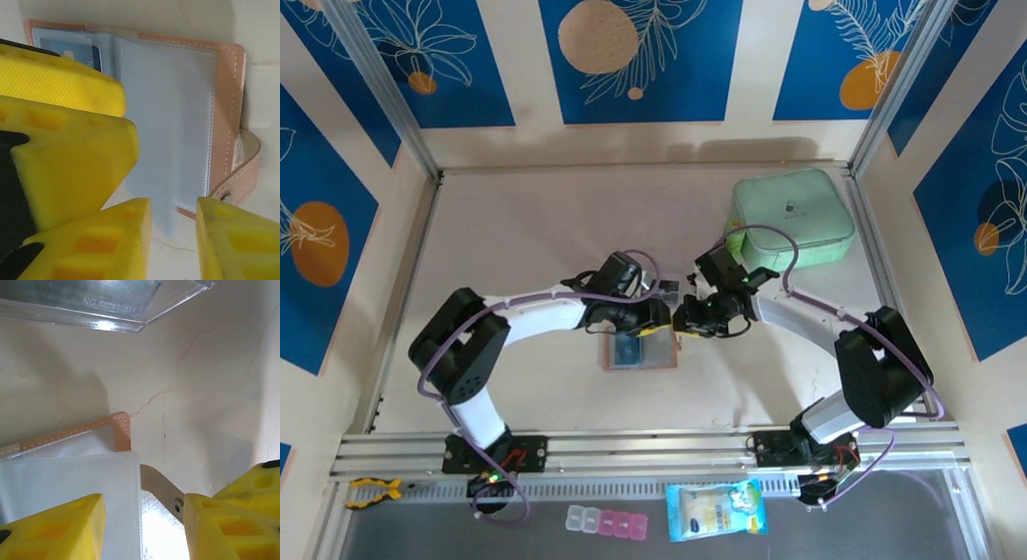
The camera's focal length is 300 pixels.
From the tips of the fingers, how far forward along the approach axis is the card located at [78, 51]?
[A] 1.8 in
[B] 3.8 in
[B] 3.8 in
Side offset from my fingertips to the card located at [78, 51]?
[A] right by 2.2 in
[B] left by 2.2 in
[B] left by 2.2 in
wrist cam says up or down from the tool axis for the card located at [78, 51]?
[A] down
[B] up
[B] up
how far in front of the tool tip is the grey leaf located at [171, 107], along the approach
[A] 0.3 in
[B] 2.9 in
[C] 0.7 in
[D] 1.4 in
[B] 2.9 in
